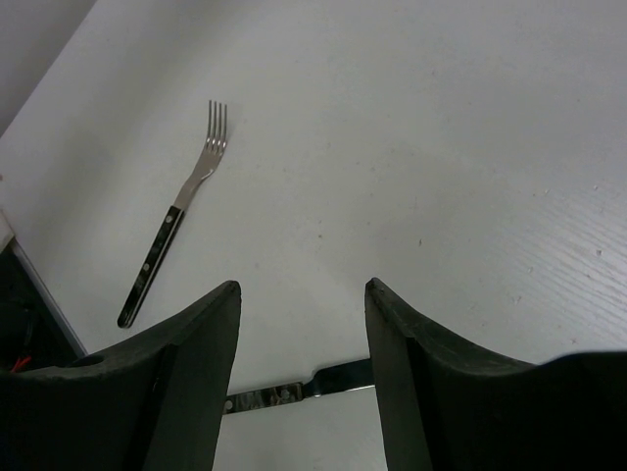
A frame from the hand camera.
Is the point at (x=516, y=269) more in the foreground than the point at (x=60, y=263)? Yes
From this vantage point, how far off is the knife at (x=294, y=391)? I need it in centimeters. 26.3
What is the distance between the camera and the point at (x=175, y=437)? I need it in centimeters. 8.1
The point at (x=46, y=250) is how far from the camera? I need it in centimeters. 41.1
How far into the scene is the point at (x=230, y=357), counting from the camera? I need it in centimeters. 12.9
Estimate, in the real 3D scene, the distance from the point at (x=60, y=263) to the knife at (x=294, y=391). I need it in centimeters. 29.4
